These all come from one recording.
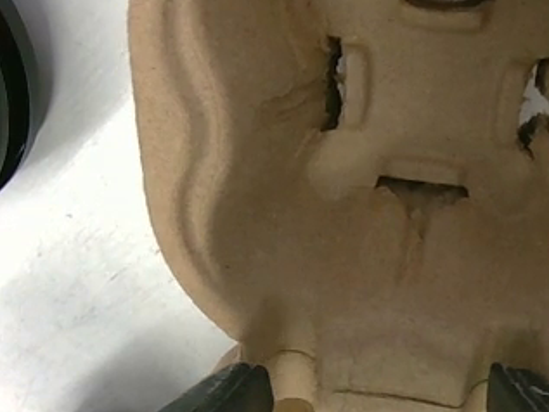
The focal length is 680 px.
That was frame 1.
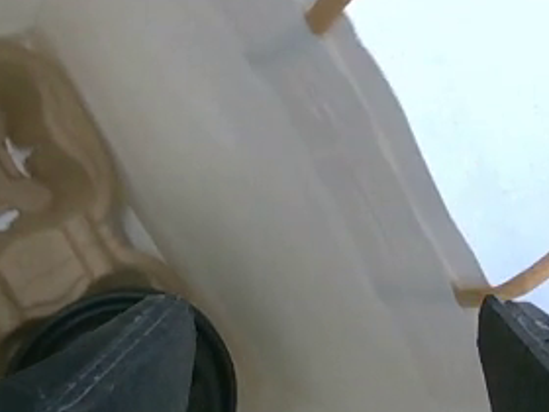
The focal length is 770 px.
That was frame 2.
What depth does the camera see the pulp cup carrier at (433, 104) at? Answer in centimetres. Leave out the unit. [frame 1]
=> 16
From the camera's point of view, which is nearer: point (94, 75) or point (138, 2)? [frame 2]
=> point (138, 2)
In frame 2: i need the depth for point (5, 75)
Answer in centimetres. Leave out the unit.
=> 38
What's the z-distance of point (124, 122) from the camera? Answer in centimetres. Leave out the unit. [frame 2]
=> 34
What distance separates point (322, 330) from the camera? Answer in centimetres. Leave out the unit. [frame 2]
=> 27
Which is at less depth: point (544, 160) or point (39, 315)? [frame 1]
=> point (544, 160)
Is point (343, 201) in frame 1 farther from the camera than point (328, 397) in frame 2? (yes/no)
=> No.
